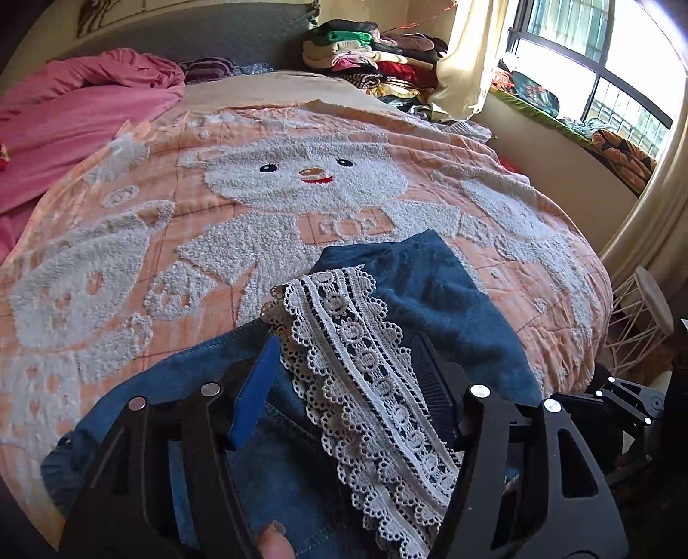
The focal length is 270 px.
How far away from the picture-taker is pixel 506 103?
128.3 cm

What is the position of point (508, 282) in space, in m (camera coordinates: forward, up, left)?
(0.258, -0.009, -0.187)

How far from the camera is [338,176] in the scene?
0.340 metres

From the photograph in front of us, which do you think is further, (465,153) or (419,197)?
(465,153)

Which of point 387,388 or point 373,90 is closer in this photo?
point 387,388

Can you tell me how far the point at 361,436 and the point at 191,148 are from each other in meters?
0.481

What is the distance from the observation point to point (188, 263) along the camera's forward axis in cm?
20.9

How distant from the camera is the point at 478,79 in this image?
3.977 feet

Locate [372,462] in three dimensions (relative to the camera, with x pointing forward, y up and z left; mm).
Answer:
(117, -102, -16)

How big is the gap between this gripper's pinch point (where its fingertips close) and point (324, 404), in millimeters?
41

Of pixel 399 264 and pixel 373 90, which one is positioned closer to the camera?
pixel 399 264

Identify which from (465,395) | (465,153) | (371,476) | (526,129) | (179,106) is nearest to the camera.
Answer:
(465,395)

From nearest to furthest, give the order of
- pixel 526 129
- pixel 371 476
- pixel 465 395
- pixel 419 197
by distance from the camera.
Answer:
pixel 465 395 → pixel 371 476 → pixel 419 197 → pixel 526 129

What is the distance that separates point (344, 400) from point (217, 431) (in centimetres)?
8.7

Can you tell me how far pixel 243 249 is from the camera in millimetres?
228

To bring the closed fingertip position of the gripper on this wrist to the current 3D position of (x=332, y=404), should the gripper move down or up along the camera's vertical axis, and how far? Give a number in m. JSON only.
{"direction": "down", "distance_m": 0.038}

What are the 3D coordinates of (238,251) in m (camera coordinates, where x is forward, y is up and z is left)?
(0.226, 0.021, 0.094)

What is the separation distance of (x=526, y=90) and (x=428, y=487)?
2.303 metres

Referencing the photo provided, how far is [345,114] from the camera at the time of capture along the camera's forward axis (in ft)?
1.921

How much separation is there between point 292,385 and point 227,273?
11.6 cm

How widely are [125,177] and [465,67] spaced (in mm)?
1968

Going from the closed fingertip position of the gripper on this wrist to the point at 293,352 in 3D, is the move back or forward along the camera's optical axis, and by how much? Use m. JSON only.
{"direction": "forward", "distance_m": 0.021}

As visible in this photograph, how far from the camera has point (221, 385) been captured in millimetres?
75

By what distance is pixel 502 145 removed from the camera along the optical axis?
142.2 centimetres

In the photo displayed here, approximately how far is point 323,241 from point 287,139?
10.45 inches

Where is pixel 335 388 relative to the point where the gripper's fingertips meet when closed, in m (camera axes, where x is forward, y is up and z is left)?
(0.007, -0.028, 0.004)

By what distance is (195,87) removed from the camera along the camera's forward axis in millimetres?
950
